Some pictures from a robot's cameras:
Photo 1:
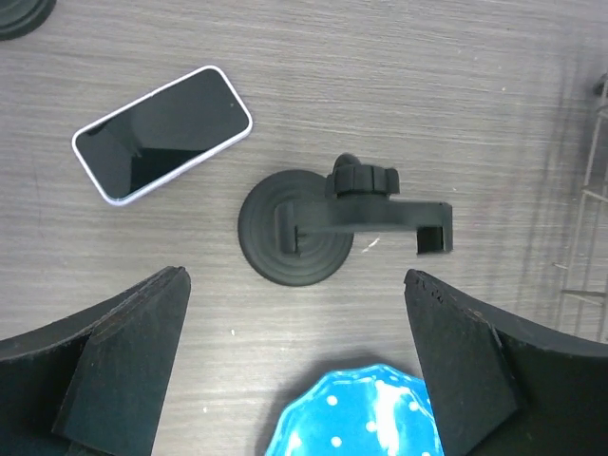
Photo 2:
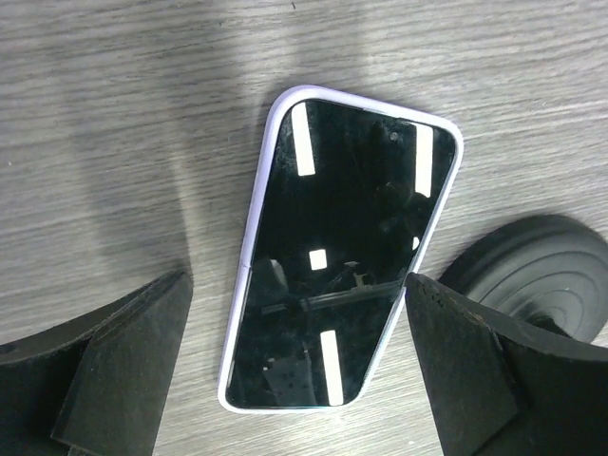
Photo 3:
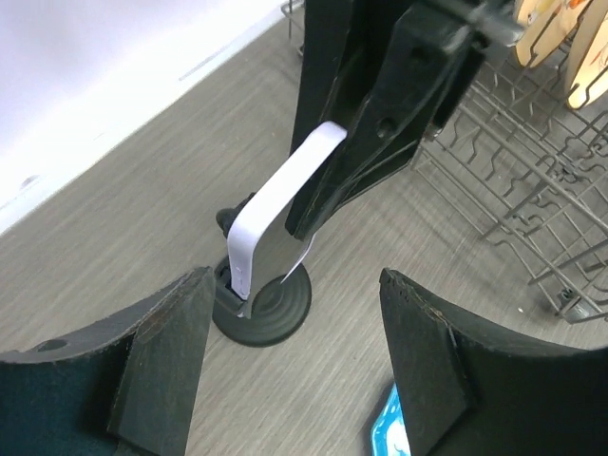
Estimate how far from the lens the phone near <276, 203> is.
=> About 14.2 cm
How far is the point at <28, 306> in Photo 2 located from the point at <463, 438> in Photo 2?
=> About 15.5 cm
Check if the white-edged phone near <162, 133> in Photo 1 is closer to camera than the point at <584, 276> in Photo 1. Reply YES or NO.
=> YES
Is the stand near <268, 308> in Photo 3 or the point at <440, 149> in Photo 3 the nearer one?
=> The stand near <268, 308> in Photo 3
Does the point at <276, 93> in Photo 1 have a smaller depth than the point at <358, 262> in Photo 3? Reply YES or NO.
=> YES
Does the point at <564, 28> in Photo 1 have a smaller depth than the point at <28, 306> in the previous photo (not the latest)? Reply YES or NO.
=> NO
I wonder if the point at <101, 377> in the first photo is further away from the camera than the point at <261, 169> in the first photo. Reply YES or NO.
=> NO
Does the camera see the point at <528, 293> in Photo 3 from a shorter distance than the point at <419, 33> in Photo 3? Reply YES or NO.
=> NO
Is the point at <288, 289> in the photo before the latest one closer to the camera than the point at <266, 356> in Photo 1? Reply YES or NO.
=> YES
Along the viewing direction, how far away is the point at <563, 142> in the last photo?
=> About 49.8 cm
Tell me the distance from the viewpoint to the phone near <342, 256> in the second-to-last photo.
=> About 15.2 cm
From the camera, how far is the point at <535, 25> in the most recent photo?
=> About 44.0 cm
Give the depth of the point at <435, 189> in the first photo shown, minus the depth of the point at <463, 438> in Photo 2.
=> 30.4 cm
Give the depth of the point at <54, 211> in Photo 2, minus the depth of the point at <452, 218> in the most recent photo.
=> -32.8 cm
